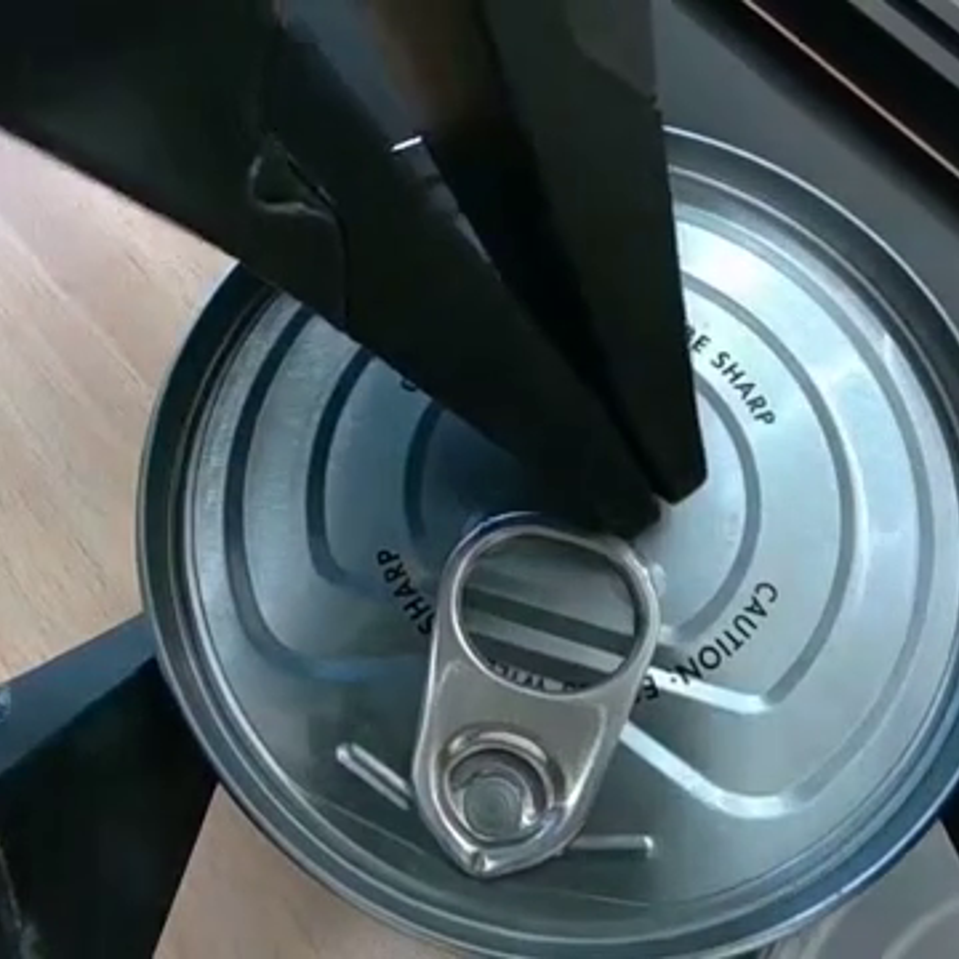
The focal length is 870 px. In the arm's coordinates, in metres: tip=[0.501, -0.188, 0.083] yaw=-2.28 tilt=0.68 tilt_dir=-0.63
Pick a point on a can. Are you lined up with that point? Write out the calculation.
Can: at (835, 558)
Where the gripper would land if lowered vertically: (577, 626)
Error right in the image: about 0.026 m
Error up in the image: about 0.004 m
Image right, in the arm's axes = (cos(yaw), sin(yaw)) = (cos(-2.28), sin(-2.28)) = (-0.651, -0.759)
Image up, in the arm's axes = (-sin(yaw), cos(yaw)) = (0.759, -0.651)
Move = error right * image right + error up * image up = 0.026 * (-0.651, -0.759) + 0.004 * (0.759, -0.651) = (-0.014, -0.022) m
New position = tip + move = (0.501, -0.188) + (-0.014, -0.022) = (0.487, -0.210) m
Distance to move = sqrt((-0.014)^2 + (-0.022)^2) = 0.026 m
Lined up (within 0.02 m)? 0.026 >= 0.02, so no
